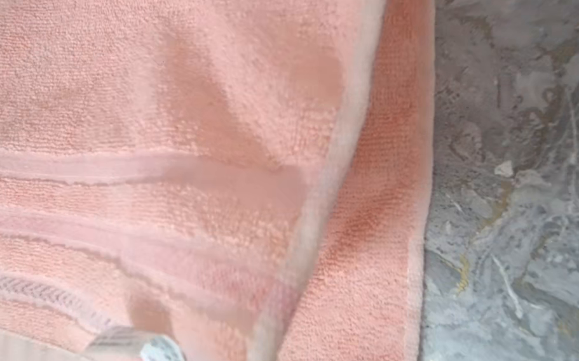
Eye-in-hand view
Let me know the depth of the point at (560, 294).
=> 6.7in.
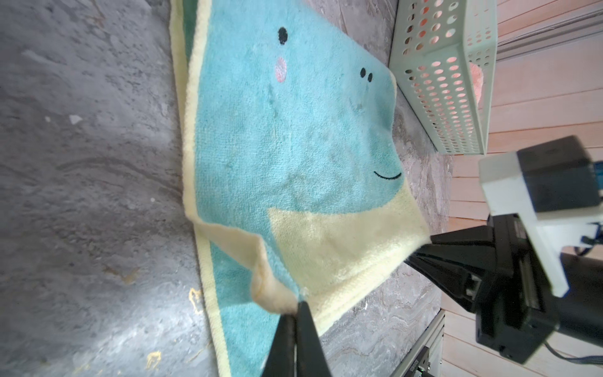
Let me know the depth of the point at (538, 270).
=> 6.0in.
